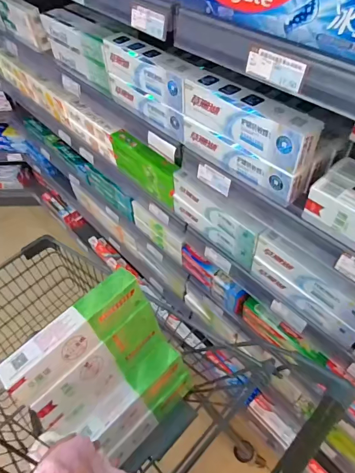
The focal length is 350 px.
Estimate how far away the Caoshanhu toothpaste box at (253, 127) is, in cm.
51.7
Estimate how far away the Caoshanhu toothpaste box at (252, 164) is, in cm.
55.6
